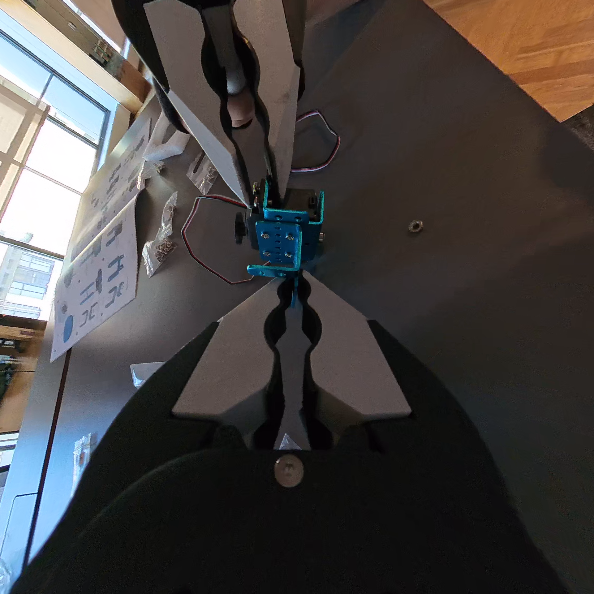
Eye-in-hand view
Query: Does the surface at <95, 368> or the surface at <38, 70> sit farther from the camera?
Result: surface at <38, 70>
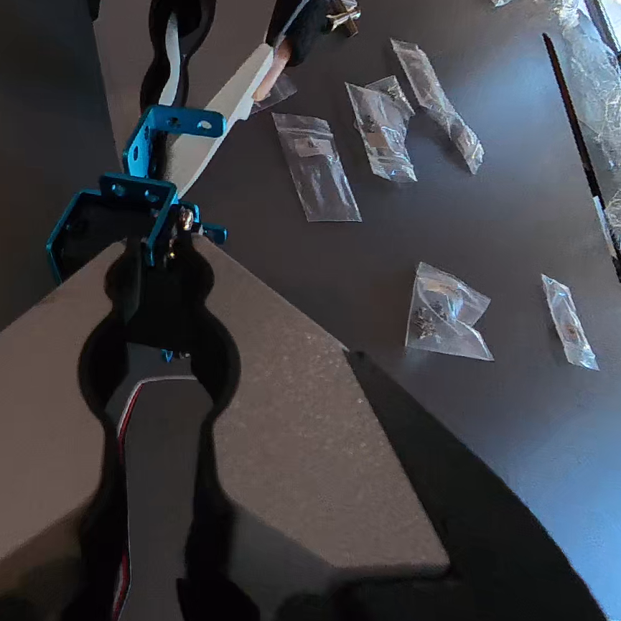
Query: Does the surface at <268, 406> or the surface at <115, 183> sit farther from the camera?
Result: surface at <115, 183>
